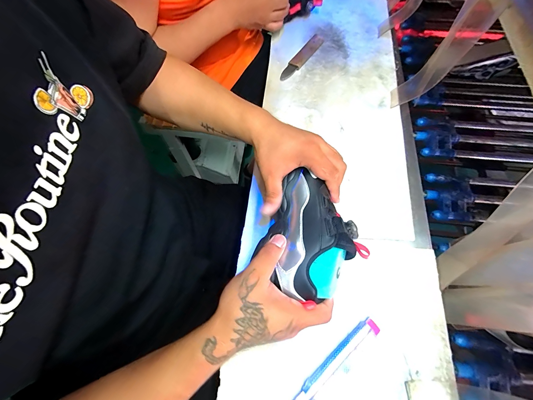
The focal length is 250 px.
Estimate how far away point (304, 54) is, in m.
0.56
